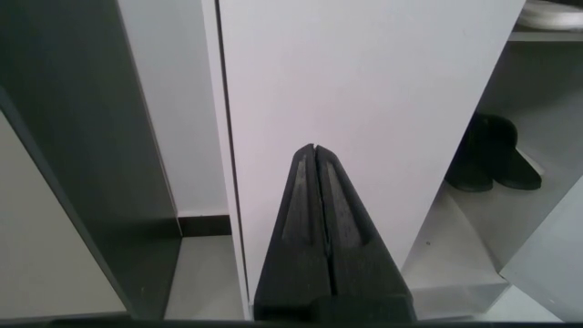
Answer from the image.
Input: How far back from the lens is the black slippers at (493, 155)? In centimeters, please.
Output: It's 48.1 centimeters away.
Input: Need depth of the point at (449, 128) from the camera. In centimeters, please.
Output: Somewhere near 31.8 centimeters.
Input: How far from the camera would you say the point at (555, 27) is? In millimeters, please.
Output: 339 millimeters or so.
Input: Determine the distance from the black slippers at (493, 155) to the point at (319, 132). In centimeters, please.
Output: I'd say 34.5 centimeters.
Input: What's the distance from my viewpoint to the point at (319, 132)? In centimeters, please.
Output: The camera is 31.2 centimeters from the point at (319, 132).
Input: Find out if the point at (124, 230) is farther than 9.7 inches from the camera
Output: Yes.
